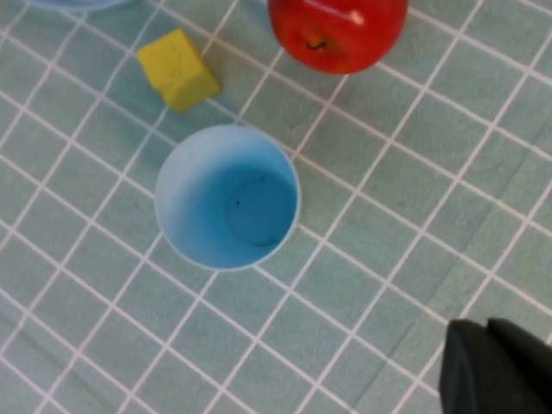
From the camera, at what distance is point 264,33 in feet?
1.223

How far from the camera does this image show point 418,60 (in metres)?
0.352

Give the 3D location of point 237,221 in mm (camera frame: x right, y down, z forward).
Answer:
(-22, 6, 363)

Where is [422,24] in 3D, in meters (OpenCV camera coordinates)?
(0.103, -0.127, 0.354)

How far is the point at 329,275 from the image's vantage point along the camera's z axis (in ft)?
1.151

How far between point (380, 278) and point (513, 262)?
8.3 cm

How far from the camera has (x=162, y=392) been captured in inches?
14.40

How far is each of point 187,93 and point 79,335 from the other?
0.619ft

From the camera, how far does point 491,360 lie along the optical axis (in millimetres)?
91

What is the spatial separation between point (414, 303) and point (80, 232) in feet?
0.787

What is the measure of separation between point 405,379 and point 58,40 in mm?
349

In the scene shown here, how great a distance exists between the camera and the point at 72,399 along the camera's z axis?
37.6 centimetres

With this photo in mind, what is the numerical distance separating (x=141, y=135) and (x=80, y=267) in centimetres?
10.5

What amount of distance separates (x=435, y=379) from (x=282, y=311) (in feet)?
0.350

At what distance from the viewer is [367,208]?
0.349 meters

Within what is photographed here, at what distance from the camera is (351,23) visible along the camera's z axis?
0.307 m

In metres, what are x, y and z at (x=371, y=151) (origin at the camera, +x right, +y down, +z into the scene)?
(0.069, -0.042, 0.352)

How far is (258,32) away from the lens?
37.4 cm
